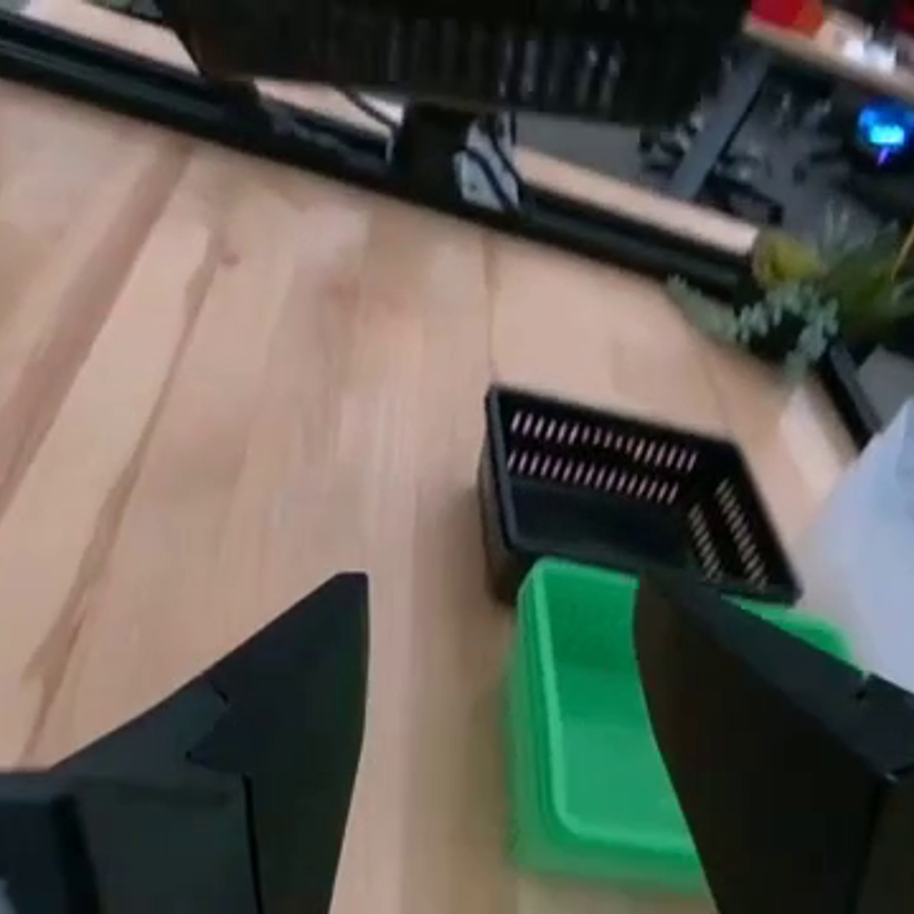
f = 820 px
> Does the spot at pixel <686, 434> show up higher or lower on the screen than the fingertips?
higher
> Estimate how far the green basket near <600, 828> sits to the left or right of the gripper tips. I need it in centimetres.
right: 4.8cm
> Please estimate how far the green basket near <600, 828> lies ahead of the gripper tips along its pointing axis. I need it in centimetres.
about 11.2cm
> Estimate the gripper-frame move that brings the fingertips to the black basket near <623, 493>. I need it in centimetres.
right: 10.7cm, then down: 13.1cm, then forward: 34.8cm
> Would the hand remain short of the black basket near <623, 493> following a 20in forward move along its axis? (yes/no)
no
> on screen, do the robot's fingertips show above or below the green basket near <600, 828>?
above
